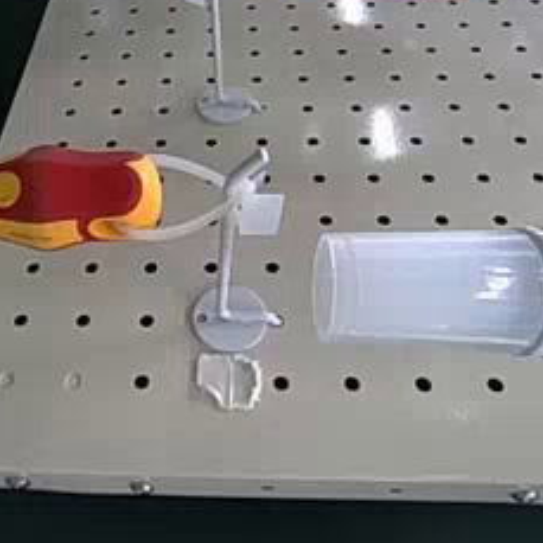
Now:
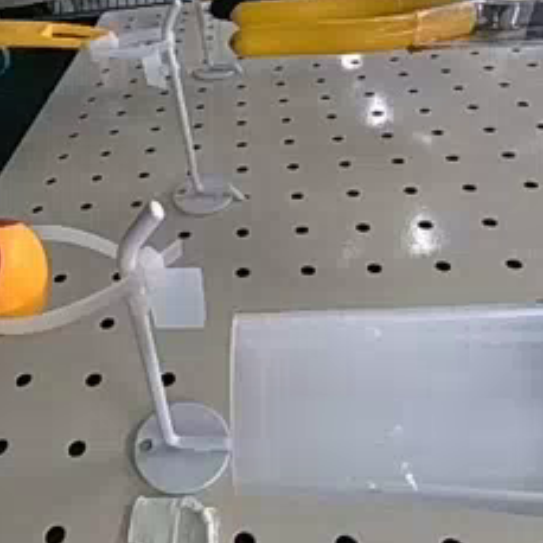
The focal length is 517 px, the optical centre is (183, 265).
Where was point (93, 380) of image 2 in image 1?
[150, 268]
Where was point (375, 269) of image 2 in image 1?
[374, 178]
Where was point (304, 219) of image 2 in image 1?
[314, 131]
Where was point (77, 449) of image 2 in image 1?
[146, 321]
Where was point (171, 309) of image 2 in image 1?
[254, 221]
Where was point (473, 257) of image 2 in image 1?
[452, 171]
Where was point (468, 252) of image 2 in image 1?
[449, 166]
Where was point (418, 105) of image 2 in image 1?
[415, 19]
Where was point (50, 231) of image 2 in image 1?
[159, 159]
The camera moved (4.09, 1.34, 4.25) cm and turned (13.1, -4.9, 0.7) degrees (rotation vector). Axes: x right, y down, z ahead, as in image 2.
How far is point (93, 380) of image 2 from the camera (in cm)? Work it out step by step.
Same point in image 1: (150, 268)
Lens distortion: small
Corrected for the turn = (150, 268) rotated by (-13.1, 4.9, -0.7) degrees = (195, 389)
Parallax in x = 195 - 93 = 102 px
Pixels from centre = 195 - 183 = 12 px
Depth = (focal length * move right - pixels from centre * move ahead) / parallax = (517 * 4.09 - 12 * 4.25) / 102 = (2114.53 - 51) / 102 = 2063.53 / 102 = 20.2 cm
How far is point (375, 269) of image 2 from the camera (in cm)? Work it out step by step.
Same point in image 1: (374, 178)
Lens distortion: small
Corrected for the turn = (374, 178) rotated by (-13.1, 4.9, -0.7) degrees = (423, 293)
Parallax in x = 423 - 375 = 48 px
Pixels from centre = 423 - 183 = 240 px
Depth = (focal length * move right - pixels from centre * move ahead) / parallax = (517 * 4.09 - 240 * 4.25) / 48 = (2114.53 - 1020) / 48 = 1094.53 / 48 = 22.8 cm
